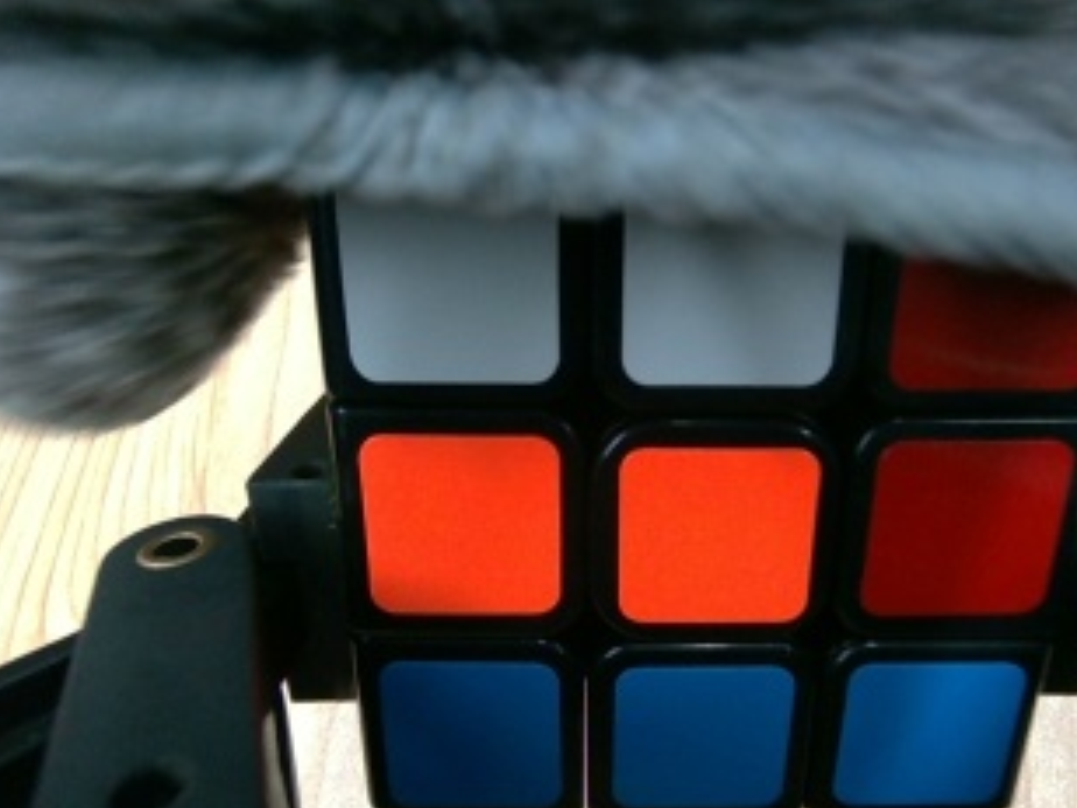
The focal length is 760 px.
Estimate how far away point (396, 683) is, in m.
0.070
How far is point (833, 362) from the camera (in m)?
0.061
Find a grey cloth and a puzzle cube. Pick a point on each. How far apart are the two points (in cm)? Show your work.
Grey cloth: pixel (606, 117), depth ≈ 5.7 cm
Puzzle cube: pixel (711, 522), depth ≈ 6.4 cm
Difference across the image ≈ 3.3 cm
Depth difference = 6.4 - 5.7 = 0.7 cm
Total distance = √(difference across the image² + depth difference²) = √(3.3² + 0.7²) = 3.4 cm
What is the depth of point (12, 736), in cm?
6.1
